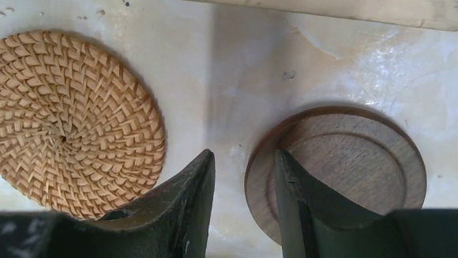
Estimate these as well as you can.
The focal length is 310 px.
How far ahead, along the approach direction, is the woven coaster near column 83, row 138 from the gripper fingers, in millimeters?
13 mm
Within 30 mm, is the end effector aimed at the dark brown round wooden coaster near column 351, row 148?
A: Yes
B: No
B
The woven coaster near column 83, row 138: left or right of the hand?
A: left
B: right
A
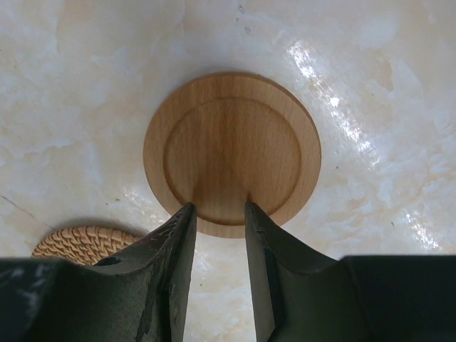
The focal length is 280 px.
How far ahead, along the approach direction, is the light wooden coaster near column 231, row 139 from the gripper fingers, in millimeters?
23 mm
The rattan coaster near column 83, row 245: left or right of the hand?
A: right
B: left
B
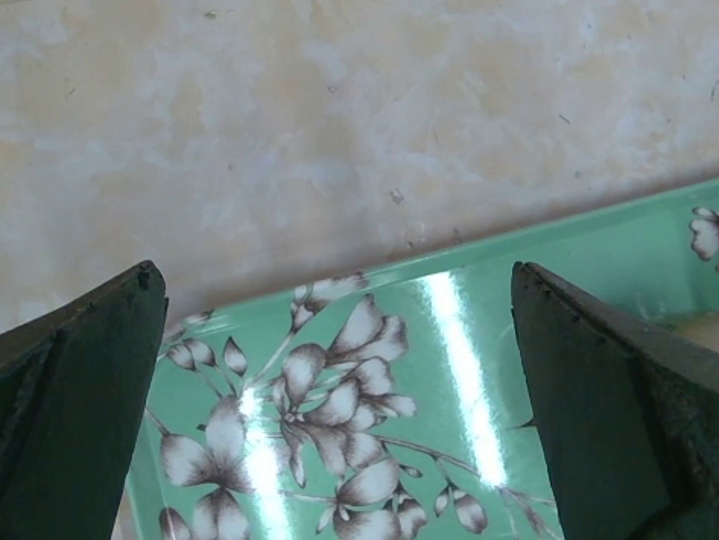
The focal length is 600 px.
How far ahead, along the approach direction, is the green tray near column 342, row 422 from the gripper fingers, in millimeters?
19 mm
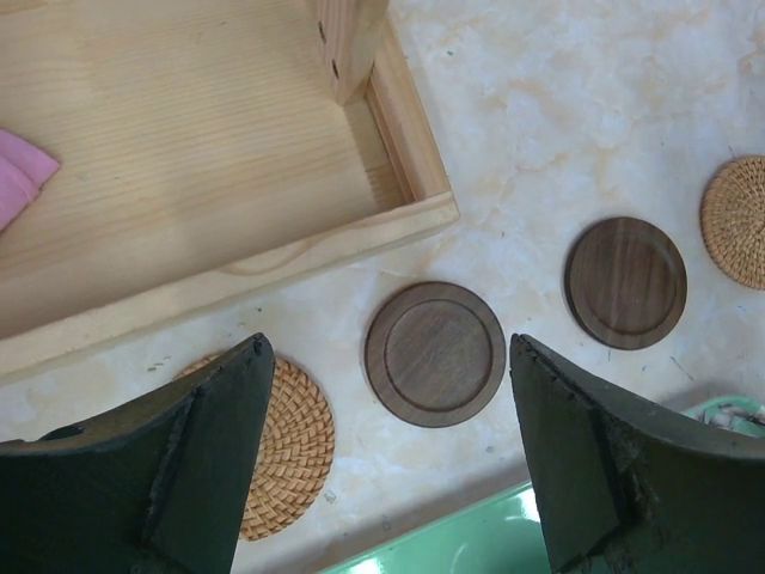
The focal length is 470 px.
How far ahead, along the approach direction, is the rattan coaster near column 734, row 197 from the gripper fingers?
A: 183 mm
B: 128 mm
A
